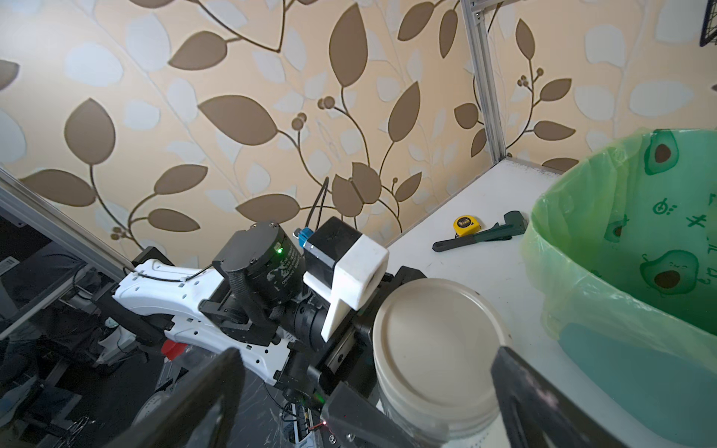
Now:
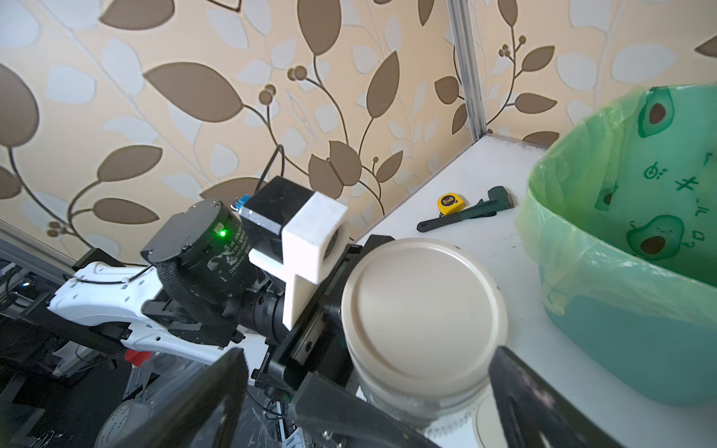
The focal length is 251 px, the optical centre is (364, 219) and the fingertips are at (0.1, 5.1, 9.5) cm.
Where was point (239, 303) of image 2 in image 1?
[283, 309]
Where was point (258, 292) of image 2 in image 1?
[300, 302]
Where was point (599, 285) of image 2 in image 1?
[592, 314]
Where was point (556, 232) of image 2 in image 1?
[554, 262]
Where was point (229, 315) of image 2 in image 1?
[274, 319]
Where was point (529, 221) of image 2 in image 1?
[531, 250]
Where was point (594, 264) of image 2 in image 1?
[585, 295]
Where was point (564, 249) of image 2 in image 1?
[560, 279]
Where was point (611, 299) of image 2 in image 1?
[601, 328]
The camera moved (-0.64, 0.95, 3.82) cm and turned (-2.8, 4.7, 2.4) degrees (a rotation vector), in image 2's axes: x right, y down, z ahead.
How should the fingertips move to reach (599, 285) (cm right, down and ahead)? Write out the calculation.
In image 1: (592, 314)
Lens distortion: small
Without the rotation = (592, 314) rotated by (2.8, -4.7, -2.4) degrees = (557, 286)
Disparity in x = 557 - 599 = -42 px
Pixels from centre = 557 - 364 = 193 px
Depth = (focal length * move right - pixels from centre * move ahead) / disparity = (251 * (-0.64) - 193 * 3.82) / (-42) = (-160.64 - 737.26) / (-42) = -897.9 / (-42) = 21.4 cm
Right of the camera ≈ 20.1 cm
Down from the camera ≈ 5.2 cm
Offset = (right, down, depth) - fingertips = (20.1, 5.2, 21.4) - (0.1, 5.1, 9.5) = (20.0, 0.1, 11.9) cm
Between the fingers? no
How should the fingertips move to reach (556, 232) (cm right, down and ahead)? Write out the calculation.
In image 1: (554, 262)
Lens distortion: small
Without the rotation = (554, 262) rotated by (2.8, -4.7, -2.4) degrees = (524, 240)
Disparity in x = 524 - 556 = -32 px
Pixels from centre = 524 - 364 = 160 px
Depth = (focal length * move right - pixels from centre * move ahead) / disparity = (251 * (-0.64) - 160 * 3.82) / (-32) = (-160.64 - 611.2) / (-32) = -771.84 / (-32) = 24.1 cm
Right of the camera = (x - centre x) * depth / focal length = (556 - 364) * 24.1 / 251 = 18.4 cm
Down from the camera = (y - centre y) * depth / focal length = (232 - 219) * 24.1 / 251 = 1.2 cm
Offset = (right, down, depth) - fingertips = (18.4, 1.2, 24.1) - (0.1, 5.1, 9.5) = (18.3, -3.9, 14.6) cm
Between the fingers? no
